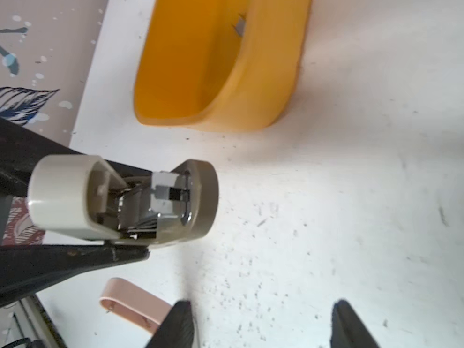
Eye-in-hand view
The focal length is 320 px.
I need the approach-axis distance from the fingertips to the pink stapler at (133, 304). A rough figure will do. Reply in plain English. The forward offset of the pink stapler at (133, 304) from the gripper's fingertips along the gripper's axis is 4 in.
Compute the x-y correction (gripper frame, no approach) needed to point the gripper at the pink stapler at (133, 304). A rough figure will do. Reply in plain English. The alignment correction needed for the pink stapler at (133, 304) in the end effector's frame is 4 in left and 5 in down.
